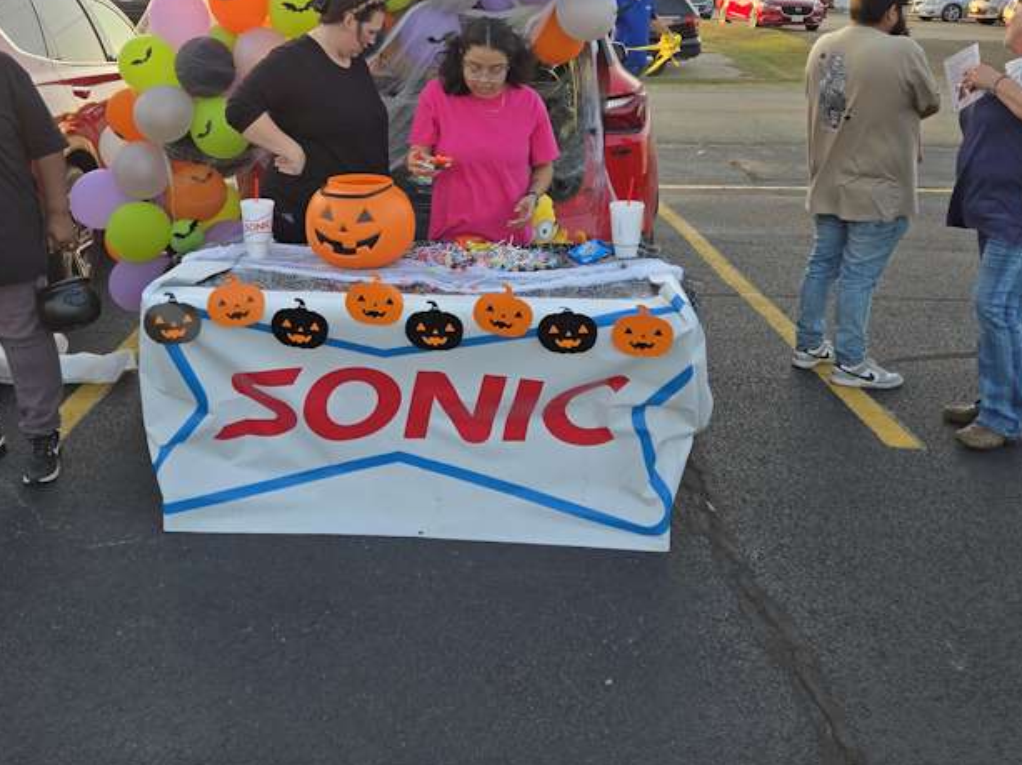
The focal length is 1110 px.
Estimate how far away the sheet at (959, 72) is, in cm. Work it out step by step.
Opposite edges: (959, 50), (964, 106)
True size across the view ≈ 19.8 cm
Apparent size = √((964 − 959)² + (106 − 50)²) = 56 px
Depth = focal length × true size / apparent size = 1110 × 19.8 / 56 = 392.5 cm
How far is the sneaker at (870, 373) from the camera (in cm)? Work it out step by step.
Opposite edges: (829, 373), (903, 378)
True size across the view ≈ 30.1 cm
Apparent size = √((903 − 829)² + (378 − 373)²) = 74 px
Depth = focal length × true size / apparent size = 1110 × 30.1 / 74 = 451.5 cm
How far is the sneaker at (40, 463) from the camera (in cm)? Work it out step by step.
Opposite edges: (49, 433), (40, 487)
True size across the view ≈ 18.5 cm
Apparent size = √((49 − 40)² + (487 − 433)²) = 55 px
Depth = focal length × true size / apparent size = 1110 × 18.5 / 55 = 373.4 cm
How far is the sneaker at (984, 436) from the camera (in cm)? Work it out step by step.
Opposite edges: (955, 432), (1014, 442)
True size across the view ≈ 21.2 cm
Apparent size = √((1014 − 955)² + (442 − 432)²) = 60 px
Depth = focal length × true size / apparent size = 1110 × 21.2 / 60 = 392.2 cm
